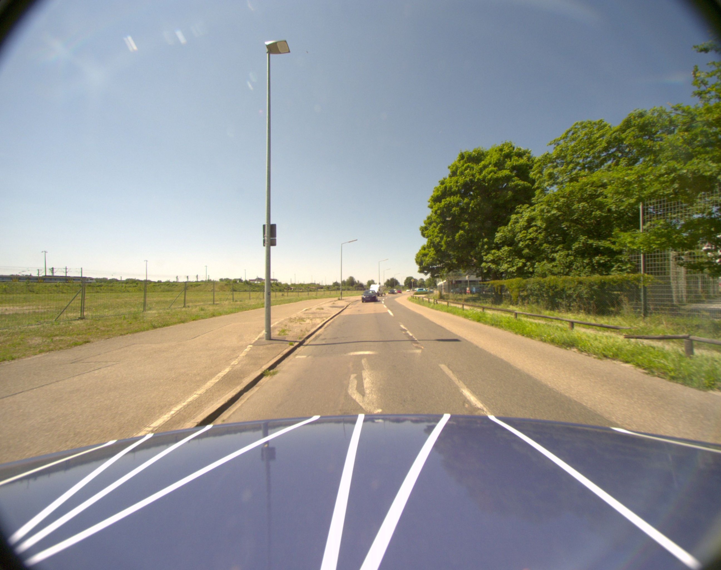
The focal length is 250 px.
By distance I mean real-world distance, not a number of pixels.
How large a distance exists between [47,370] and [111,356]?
107 cm

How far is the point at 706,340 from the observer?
241 inches

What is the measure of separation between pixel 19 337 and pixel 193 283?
11199mm

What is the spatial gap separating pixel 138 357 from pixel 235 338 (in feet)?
8.43

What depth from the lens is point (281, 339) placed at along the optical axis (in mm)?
8251

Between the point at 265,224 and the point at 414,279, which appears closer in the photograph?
the point at 265,224

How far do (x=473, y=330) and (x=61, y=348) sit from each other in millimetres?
12075

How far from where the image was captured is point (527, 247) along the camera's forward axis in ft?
55.8

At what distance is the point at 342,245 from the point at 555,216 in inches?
1047

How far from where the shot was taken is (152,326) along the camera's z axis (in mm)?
8997

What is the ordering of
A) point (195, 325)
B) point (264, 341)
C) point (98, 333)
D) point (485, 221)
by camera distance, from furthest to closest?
point (485, 221)
point (195, 325)
point (98, 333)
point (264, 341)

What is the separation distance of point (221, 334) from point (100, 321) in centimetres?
802

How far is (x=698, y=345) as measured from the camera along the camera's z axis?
233 inches

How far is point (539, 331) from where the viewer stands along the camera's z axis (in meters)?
8.06

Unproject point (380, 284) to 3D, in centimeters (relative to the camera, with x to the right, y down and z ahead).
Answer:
(408, -80, 5523)

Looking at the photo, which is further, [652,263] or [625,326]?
[652,263]

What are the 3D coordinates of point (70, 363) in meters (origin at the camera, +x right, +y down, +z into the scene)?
(-6.29, 1.63, 5.46)

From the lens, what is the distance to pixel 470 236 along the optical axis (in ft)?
67.3

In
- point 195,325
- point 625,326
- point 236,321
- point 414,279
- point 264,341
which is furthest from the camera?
point 414,279

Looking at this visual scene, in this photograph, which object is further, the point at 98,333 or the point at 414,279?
the point at 414,279

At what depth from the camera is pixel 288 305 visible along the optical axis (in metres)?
22.8

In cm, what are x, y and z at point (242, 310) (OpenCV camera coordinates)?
(-791, 148, 1671)

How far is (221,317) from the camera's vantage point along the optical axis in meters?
13.2
